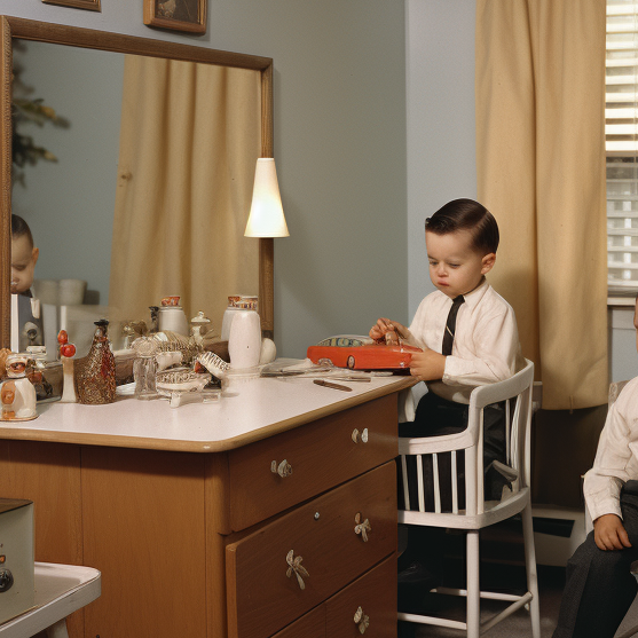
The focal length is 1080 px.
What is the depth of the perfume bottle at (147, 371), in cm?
237.5
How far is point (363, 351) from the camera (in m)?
2.783
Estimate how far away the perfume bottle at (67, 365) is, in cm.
227.7
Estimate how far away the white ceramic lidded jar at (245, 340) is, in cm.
260.0
